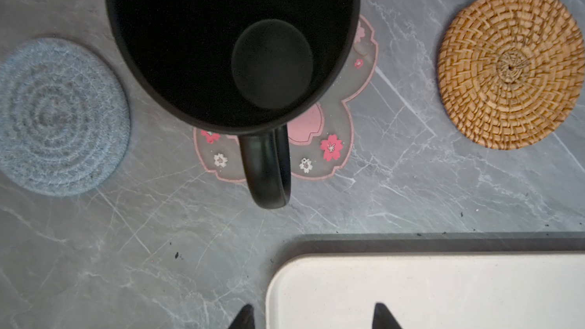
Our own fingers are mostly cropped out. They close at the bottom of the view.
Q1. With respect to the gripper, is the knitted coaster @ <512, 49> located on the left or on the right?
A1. Pretty sure it's right.

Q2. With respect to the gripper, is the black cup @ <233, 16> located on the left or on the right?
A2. Pretty sure it's left.

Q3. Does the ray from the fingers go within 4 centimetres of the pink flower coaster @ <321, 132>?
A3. Yes

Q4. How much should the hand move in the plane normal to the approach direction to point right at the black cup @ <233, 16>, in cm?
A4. To center the black cup @ <233, 16> on the tool axis, the gripper moves 5 centimetres left and 9 centimetres up.

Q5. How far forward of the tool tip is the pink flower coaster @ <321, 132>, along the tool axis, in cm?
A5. 13 centimetres in the pointing direction.

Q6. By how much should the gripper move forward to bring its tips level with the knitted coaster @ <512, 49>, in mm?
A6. Close to 142 millimetres.

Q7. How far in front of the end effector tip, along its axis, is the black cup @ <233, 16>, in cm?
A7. About 13 centimetres.

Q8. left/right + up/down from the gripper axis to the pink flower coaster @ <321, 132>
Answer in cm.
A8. Move 1 centimetre to the right and 2 centimetres up.

